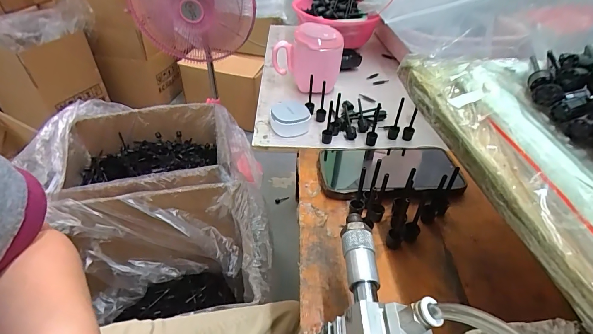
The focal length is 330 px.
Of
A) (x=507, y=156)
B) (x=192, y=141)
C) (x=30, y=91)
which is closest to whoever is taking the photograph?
(x=507, y=156)

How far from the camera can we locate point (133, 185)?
75.1 centimetres

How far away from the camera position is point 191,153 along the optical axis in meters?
1.024

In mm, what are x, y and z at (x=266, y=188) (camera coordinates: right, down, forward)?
(-127, 90, 1376)

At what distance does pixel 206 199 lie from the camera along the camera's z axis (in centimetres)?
75.6

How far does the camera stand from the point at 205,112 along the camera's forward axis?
3.270 feet

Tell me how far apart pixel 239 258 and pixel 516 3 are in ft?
2.408

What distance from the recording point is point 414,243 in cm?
32.1

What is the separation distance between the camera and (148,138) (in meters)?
1.031

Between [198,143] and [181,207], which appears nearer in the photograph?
[181,207]

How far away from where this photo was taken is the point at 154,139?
1.037 metres

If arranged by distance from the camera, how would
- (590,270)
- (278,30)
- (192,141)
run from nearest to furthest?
(590,270) < (278,30) < (192,141)

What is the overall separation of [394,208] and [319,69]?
0.872 ft

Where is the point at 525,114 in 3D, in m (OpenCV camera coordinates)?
(0.151, -0.034, 0.216)

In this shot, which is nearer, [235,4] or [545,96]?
[545,96]

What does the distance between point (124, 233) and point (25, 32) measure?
56.62 inches

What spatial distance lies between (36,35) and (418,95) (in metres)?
1.918

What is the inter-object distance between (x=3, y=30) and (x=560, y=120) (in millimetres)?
2080

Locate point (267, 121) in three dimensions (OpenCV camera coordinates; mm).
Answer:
(-42, -67, 480)

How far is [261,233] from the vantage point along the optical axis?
2.117 feet

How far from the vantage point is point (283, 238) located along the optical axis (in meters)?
1.305

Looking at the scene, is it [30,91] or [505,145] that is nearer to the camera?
[505,145]

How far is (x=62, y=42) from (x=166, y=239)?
4.277 feet
